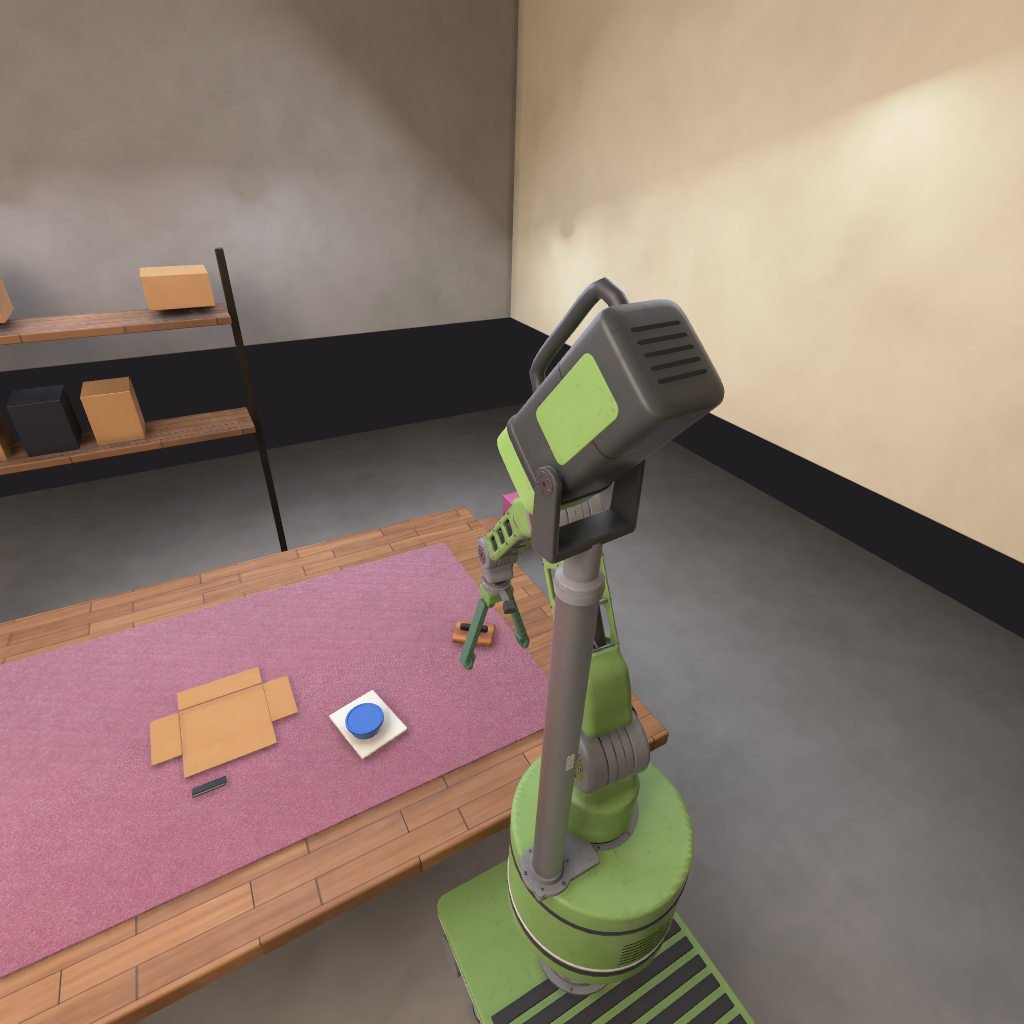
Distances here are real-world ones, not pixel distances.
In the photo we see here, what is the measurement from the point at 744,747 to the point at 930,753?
2.558 feet

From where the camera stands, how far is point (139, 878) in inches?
49.52

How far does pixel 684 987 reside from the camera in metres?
1.312

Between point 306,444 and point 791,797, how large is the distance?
160.40 inches

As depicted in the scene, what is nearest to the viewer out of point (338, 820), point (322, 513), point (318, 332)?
point (338, 820)

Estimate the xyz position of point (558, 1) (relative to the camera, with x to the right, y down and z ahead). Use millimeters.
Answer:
(184, -2025, 2320)

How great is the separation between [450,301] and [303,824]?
2475mm

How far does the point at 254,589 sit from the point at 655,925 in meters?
1.644

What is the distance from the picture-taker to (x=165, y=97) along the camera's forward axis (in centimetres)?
213.8

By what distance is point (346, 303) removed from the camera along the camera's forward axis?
9.148 ft

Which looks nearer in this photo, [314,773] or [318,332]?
[314,773]

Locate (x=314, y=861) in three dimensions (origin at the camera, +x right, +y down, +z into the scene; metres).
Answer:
(-0.440, 0.779, 1.304)

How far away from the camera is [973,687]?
2.763 meters

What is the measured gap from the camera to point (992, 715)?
262.6 cm

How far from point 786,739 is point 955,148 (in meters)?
2.143

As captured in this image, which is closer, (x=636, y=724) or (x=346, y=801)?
(x=636, y=724)

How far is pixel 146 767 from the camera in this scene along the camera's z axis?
147.9cm

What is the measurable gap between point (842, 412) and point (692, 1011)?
5.063 ft

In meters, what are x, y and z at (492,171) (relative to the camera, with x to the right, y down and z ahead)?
(-0.094, -1.644, 2.824)

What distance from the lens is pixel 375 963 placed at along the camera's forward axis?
69.57 inches

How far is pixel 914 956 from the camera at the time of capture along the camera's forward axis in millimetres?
1823

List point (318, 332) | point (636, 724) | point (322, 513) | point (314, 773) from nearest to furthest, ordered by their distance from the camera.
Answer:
1. point (636, 724)
2. point (314, 773)
3. point (318, 332)
4. point (322, 513)

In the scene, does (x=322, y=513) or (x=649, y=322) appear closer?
(x=649, y=322)
